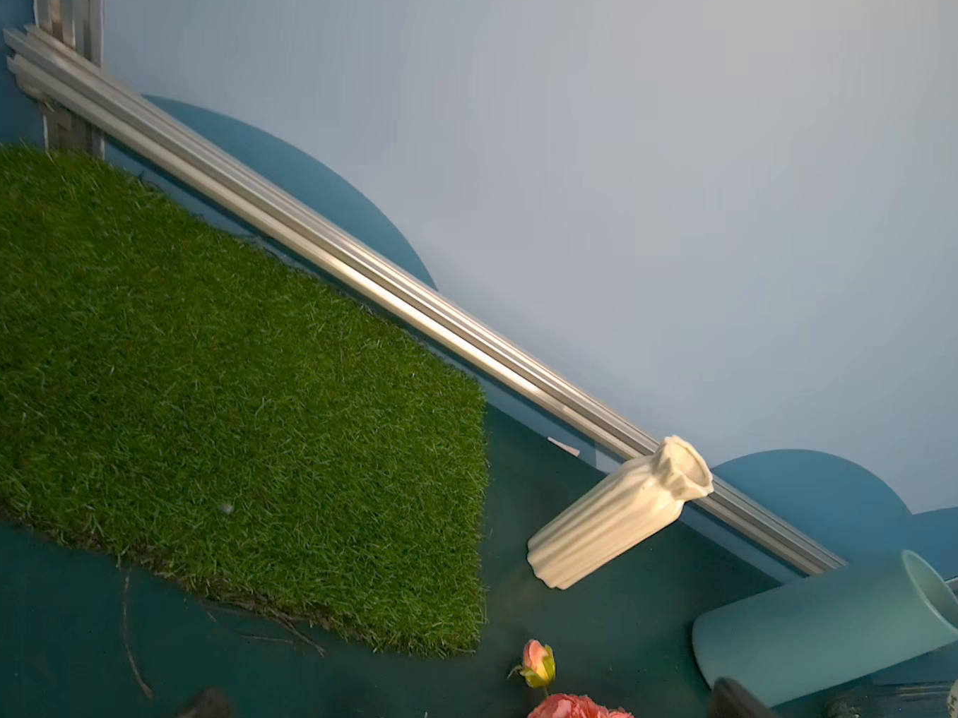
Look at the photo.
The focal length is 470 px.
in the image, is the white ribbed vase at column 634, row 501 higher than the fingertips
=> Yes.
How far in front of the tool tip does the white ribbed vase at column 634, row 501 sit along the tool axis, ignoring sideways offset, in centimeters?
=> Around 23.5 centimeters forward.
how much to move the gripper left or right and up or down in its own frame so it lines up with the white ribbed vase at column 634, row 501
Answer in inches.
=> Go 5.0 inches right and 5.0 inches down.
